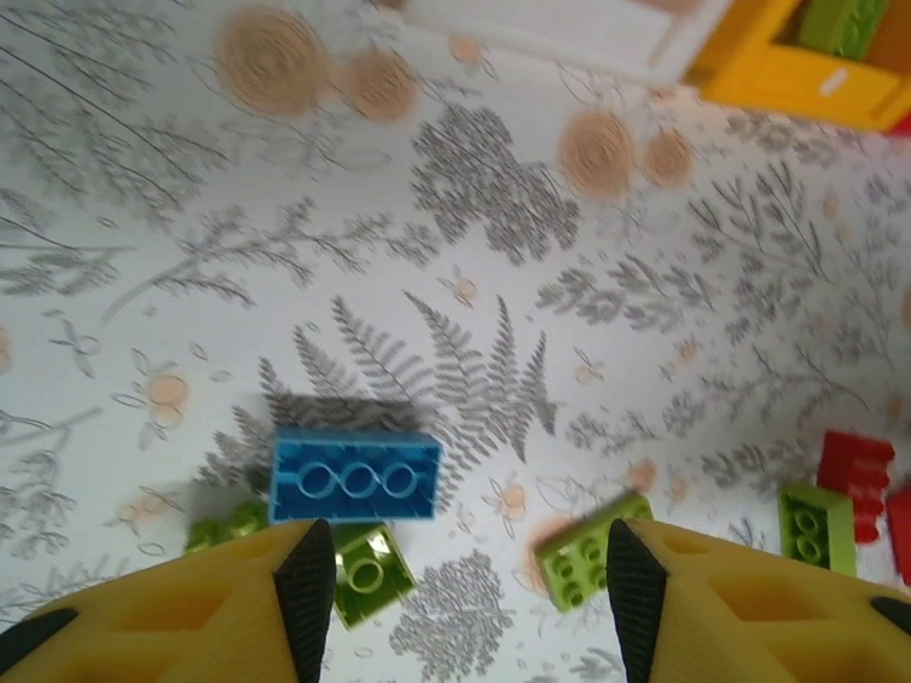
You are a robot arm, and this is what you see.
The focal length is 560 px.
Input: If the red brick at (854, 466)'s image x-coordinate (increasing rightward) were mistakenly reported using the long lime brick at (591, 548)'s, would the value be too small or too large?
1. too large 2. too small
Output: 2
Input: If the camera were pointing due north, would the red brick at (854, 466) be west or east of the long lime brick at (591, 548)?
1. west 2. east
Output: 2
